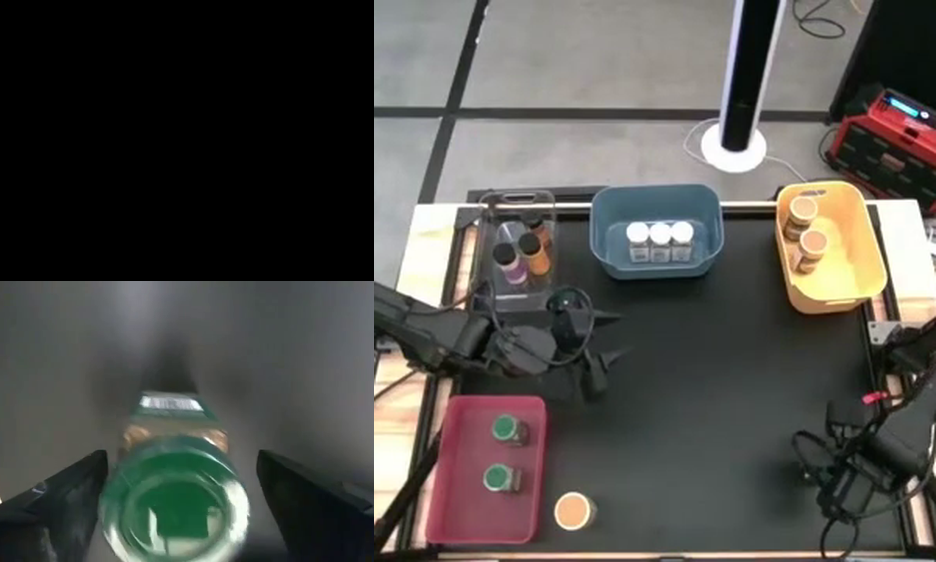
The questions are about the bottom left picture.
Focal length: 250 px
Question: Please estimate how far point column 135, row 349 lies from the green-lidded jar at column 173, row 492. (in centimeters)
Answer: Approximately 11.8 cm.

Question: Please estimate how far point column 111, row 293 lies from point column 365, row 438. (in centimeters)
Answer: Approximately 19.5 cm.

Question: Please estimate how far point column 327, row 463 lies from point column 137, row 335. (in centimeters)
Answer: Approximately 15.9 cm.

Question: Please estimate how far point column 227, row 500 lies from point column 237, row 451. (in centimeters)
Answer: Approximately 11.9 cm.

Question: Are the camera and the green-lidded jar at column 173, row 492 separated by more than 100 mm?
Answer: No.

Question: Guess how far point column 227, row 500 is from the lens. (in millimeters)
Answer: Approximately 66 mm.

